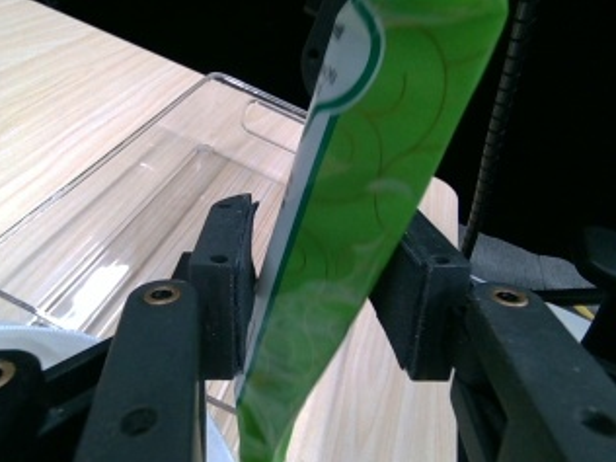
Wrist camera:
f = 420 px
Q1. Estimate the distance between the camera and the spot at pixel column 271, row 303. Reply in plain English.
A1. The scene depth at the spot at pixel column 271, row 303 is 80 millimetres.

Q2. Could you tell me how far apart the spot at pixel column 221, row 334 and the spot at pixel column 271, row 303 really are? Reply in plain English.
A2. The estimated distance from the spot at pixel column 271, row 303 to the spot at pixel column 221, row 334 is 12 millimetres.

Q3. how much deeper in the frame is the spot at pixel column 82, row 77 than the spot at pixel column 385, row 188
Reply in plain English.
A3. Compared with the spot at pixel column 385, row 188, the spot at pixel column 82, row 77 is farther from the lens by 345 millimetres.

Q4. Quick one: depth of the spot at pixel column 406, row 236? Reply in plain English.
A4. Measured from the camera, the spot at pixel column 406, row 236 is 93 millimetres away.

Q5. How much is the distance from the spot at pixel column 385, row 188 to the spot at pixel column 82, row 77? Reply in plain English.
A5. The spot at pixel column 385, row 188 and the spot at pixel column 82, row 77 sit about 452 millimetres from each other.

